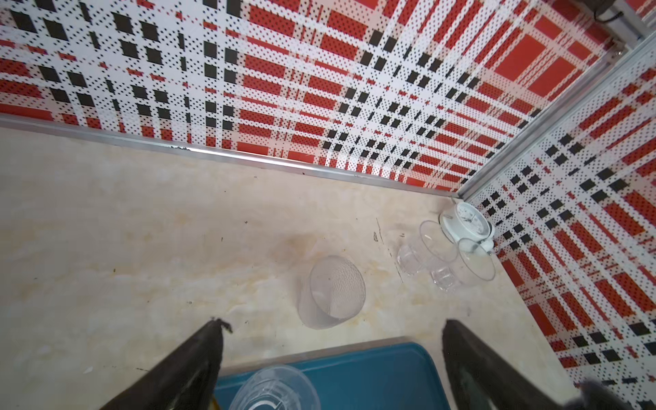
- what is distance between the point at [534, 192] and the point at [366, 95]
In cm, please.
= 52.0
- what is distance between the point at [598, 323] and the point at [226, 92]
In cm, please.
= 88.4
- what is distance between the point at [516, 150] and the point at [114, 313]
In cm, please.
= 89.4
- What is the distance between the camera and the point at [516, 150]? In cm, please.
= 64.2
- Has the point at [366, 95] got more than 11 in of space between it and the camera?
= yes
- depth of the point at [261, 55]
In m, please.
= 0.391
